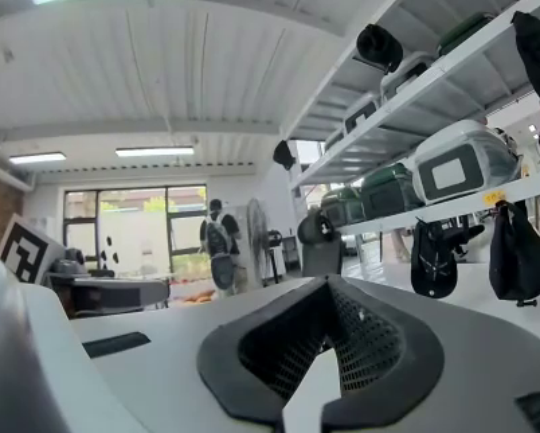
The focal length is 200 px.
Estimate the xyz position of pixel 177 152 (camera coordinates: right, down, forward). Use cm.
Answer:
(-141.6, -90.2, 299.2)

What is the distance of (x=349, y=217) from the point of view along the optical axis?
1101 millimetres

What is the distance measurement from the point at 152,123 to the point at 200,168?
1.86 meters

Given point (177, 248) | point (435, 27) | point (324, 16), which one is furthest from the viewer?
point (177, 248)

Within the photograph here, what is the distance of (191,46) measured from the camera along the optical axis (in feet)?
5.25

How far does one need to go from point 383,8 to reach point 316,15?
1.24m

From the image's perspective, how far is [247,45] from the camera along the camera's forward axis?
163.9 cm

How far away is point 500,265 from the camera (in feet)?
0.90

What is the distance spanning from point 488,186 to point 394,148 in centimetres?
78.6

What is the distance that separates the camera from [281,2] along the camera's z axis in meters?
1.16

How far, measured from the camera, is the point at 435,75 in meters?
0.38

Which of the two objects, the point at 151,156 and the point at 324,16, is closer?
the point at 324,16

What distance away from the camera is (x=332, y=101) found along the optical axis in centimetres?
116.2

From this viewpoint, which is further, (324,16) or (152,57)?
(152,57)

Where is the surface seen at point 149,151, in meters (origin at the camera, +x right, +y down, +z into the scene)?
(-1.807, -0.875, 2.855)

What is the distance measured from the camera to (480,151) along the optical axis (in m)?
0.36

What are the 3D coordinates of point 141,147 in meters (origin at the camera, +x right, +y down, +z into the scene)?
(-1.925, -0.919, 2.809)

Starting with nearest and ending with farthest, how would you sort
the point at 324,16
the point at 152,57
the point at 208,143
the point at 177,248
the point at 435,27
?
1. the point at 435,27
2. the point at 324,16
3. the point at 152,57
4. the point at 208,143
5. the point at 177,248

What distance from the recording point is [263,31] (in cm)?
148.4

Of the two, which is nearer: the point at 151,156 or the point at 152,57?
the point at 152,57

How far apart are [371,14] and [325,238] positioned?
5.892 feet

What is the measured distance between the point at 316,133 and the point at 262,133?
1.67m

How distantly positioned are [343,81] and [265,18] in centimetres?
93.5
